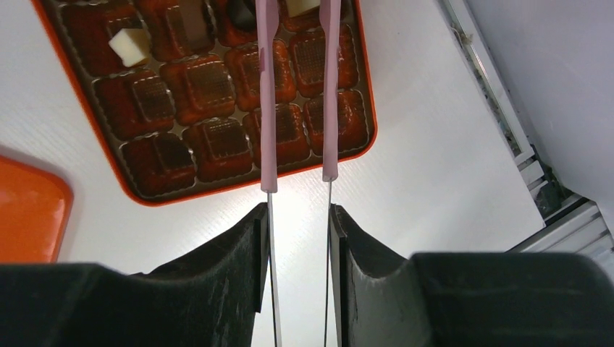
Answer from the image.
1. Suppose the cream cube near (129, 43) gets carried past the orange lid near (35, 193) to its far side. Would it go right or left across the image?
left
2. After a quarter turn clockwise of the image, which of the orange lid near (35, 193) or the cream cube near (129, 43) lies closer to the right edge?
the cream cube
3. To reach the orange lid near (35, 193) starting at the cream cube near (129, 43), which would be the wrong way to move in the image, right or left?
right
